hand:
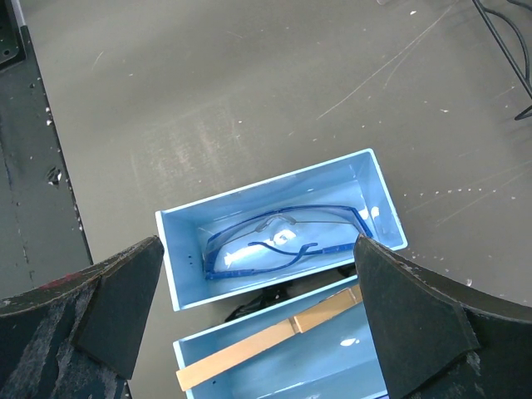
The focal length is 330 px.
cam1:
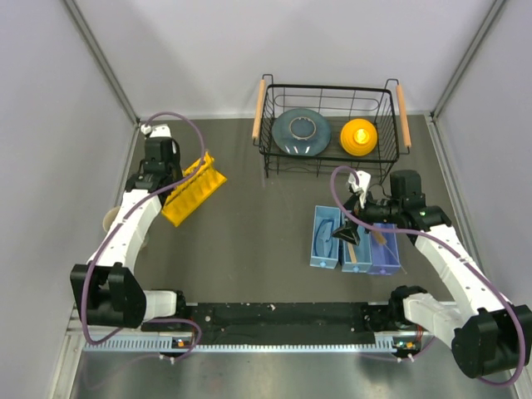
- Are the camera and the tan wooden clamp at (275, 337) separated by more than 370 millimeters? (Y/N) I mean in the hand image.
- N
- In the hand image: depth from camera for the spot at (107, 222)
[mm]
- 329 millimeters
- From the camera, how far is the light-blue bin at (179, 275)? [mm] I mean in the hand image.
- 241 millimeters
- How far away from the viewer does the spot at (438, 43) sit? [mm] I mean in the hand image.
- 322 millimeters
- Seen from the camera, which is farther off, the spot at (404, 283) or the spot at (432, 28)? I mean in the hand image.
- the spot at (432, 28)
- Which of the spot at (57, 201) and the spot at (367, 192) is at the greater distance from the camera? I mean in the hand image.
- the spot at (57, 201)
